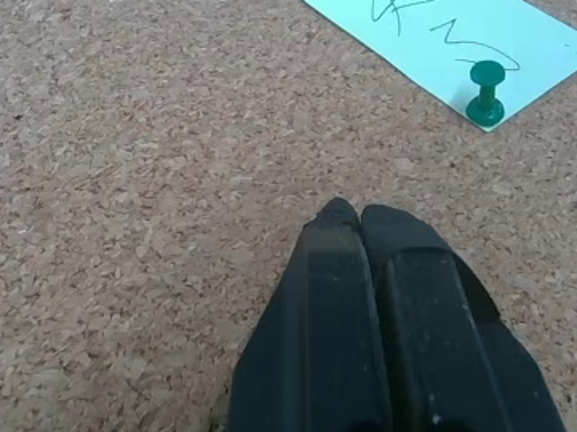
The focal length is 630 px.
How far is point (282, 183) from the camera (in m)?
0.118
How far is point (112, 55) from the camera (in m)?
0.138
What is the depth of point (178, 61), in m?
0.138
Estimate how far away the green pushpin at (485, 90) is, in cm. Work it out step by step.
Physical size ≈ 1.4 cm
Edges: (485, 61), (485, 127)
Apparent size = 127 − 61 = 66 px
Distance from the camera = focal length × physical size ÷ apparent size = 630 × 1.4 ÷ 66 = 13.4 cm
